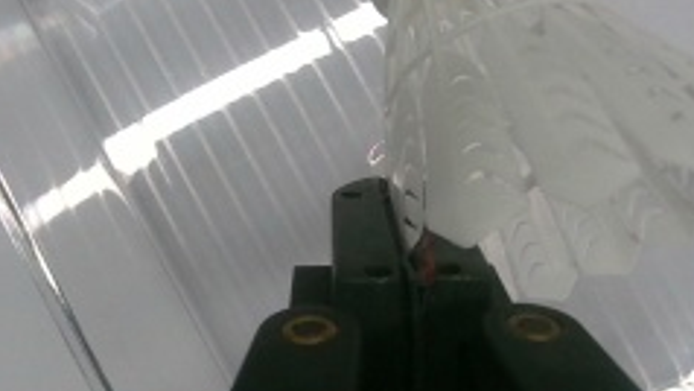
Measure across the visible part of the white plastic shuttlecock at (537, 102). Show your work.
Actual size: about 4.1 cm
Opposite edges: (444, 236), (604, 9)
Size in the image = sqrt((604 - 444)^2 + (236 - 9)^2) = 278 px
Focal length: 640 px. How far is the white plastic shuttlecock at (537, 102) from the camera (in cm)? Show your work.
Depth = focal length * actual size / size in the image = 640 * 4.1 / 278 = 9.4 cm
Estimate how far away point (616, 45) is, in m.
0.09
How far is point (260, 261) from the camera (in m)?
0.19
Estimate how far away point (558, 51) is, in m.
0.09
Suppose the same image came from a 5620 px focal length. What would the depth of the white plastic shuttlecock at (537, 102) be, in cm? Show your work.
Depth = focal length * actual size / size in the image = 5620 * 4.1 / 278 = 82.9 cm
